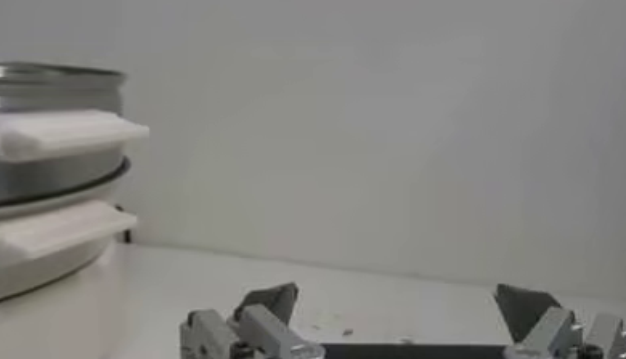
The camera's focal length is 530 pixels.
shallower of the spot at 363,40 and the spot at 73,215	the spot at 73,215
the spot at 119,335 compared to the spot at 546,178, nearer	the spot at 119,335
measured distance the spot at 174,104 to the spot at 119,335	11.4 in
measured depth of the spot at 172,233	27.0 in
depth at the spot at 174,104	25.6 in
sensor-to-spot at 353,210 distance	24.4 in
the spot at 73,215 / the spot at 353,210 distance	13.5 in
